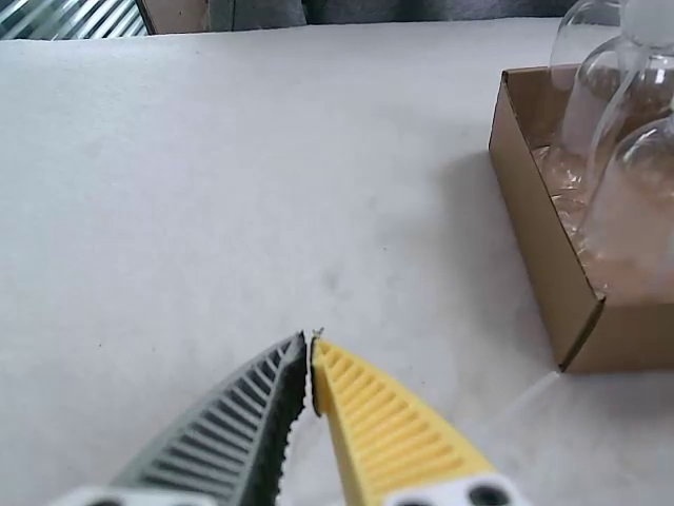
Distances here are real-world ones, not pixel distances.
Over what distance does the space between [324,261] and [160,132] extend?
0.21 meters

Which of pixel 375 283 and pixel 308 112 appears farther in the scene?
pixel 308 112

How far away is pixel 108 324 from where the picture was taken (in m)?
0.29

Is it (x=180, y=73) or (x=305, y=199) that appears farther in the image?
(x=180, y=73)

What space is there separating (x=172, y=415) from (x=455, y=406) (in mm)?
145

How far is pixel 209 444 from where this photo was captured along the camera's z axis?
0.09 m

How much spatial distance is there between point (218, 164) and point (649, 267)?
0.30 meters

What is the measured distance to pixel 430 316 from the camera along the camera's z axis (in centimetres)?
27.7

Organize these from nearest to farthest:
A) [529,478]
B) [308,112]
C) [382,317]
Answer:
[529,478], [382,317], [308,112]

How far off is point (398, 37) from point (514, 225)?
0.29 metres

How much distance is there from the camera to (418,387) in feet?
0.82

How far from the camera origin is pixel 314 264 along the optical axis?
1.012 feet

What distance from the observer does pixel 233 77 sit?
1.545ft

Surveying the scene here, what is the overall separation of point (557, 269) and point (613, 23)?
0.475 ft

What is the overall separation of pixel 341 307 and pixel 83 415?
0.15 metres

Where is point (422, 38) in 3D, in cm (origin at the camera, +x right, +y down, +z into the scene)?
(8.7, -22.4, 49.5)

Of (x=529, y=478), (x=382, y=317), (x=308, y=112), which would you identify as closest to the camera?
(x=529, y=478)

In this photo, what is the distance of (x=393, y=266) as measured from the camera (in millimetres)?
304

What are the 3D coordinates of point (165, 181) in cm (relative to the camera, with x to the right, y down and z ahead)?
(-13.6, -5.7, 37.4)

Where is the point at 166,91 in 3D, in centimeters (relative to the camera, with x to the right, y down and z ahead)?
(-16.7, -15.9, 46.4)

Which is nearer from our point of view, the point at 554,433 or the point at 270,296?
the point at 554,433

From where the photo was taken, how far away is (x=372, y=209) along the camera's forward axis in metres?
0.34

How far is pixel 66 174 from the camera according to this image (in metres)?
0.39
